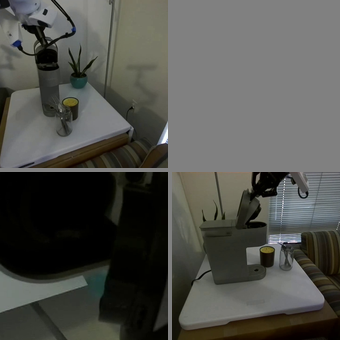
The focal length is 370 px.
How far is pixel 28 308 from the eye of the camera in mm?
1392

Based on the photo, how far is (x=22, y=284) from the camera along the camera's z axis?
695mm

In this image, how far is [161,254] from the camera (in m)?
0.155

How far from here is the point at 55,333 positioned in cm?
80.1

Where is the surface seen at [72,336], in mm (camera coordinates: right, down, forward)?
(-35, 278, 1336)

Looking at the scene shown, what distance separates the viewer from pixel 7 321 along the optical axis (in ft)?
4.372

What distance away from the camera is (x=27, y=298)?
72.2 centimetres

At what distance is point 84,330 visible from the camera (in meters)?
1.361

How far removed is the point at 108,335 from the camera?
52.60 inches

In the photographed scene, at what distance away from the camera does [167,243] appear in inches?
6.12

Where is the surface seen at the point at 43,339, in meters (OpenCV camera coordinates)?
(-0.127, 0.274, 1.292)
